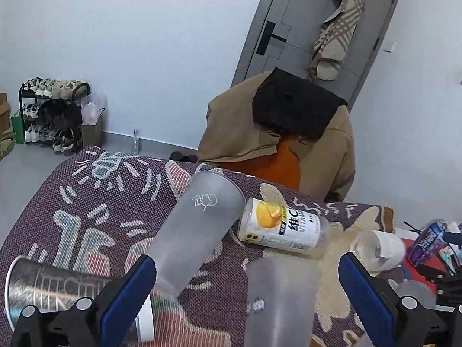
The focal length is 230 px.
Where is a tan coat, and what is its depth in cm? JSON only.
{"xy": [234, 120], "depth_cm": 85.0}
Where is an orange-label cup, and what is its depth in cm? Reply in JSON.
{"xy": [280, 227], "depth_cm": 30.2}
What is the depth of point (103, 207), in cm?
27.9
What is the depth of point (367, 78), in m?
1.372
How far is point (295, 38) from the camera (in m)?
1.215
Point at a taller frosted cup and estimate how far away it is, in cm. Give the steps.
Position in the image: (198, 229)
Opposite edges: (167, 216), (213, 251)
Apparent span = √((213 − 167)² + (251 − 216)²) = 58 px
Actual span ≈ 6.8 cm
Depth = focal length × actual span / apparent span = 230 × 6.8 / 58 = 27.0 cm
